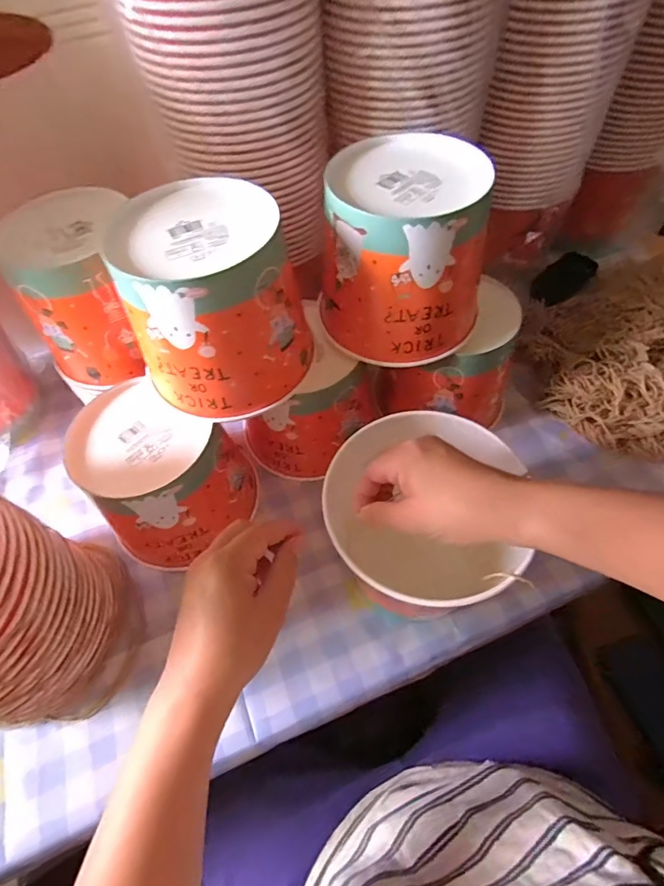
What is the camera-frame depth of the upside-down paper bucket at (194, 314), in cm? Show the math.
Opposite edges: (172, 182), (259, 412)
Real size parallel to the image plane ≈ 20.5 cm
Size in pixels = √((259 − 172)² + (412 − 182)²) = 246 px
Focal length ≈ 450 px
Depth = focal length × real size / size in pixels = 450 × 20.5 / 246 = 37.5 cm
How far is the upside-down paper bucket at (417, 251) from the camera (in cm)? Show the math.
Opposite edges: (407, 133), (407, 368)
Real size parallel to the image plane ≈ 20.8 cm
Size in pixels = 368 − 133 = 235 px
Depth = focal length × real size / size in pixels = 450 × 20.8 / 235 = 39.8 cm
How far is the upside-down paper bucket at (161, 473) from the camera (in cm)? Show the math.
Opposite edges: (98, 395), (213, 541)
Real size parallel to the image plane ≈ 18.6 cm
Size in pixels = √((213 − 98)² + (541 − 395)²) = 186 px
Depth = focal length × real size / size in pixels = 450 × 18.6 / 186 = 45.0 cm
